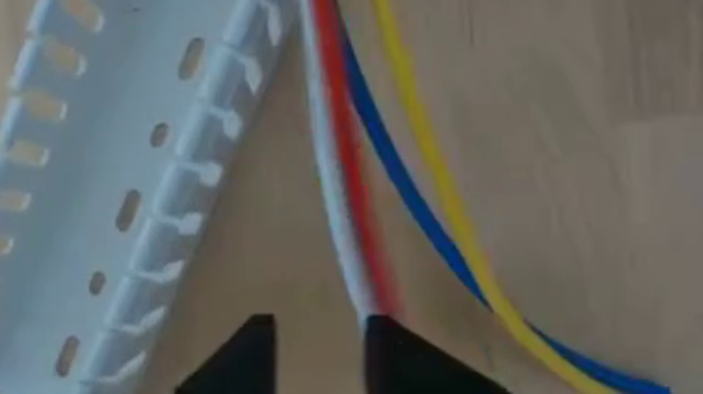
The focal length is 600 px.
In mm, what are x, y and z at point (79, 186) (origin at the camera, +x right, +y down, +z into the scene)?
(-81, -3, 171)

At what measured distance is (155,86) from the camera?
17.4 centimetres

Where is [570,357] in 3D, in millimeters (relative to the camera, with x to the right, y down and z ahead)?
(61, 46, 178)

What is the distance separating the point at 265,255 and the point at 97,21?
8.4 centimetres

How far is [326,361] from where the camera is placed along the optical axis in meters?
0.18

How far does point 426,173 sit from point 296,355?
0.07 meters

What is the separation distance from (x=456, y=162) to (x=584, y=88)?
4.1 cm

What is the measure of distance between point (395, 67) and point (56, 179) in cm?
10.4

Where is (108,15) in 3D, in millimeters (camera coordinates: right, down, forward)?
(-70, -52, 169)

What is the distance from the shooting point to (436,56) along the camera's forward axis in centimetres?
18.4

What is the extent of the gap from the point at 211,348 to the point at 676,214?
0.14 m

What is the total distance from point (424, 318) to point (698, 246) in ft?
0.26

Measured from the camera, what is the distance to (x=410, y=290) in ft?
0.59

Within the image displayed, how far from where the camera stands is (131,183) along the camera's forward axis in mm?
172

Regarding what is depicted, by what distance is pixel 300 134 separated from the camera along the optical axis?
18.2cm

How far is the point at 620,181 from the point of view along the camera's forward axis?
0.18m

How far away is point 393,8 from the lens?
7.26 inches

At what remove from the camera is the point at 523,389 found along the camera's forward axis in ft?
0.58
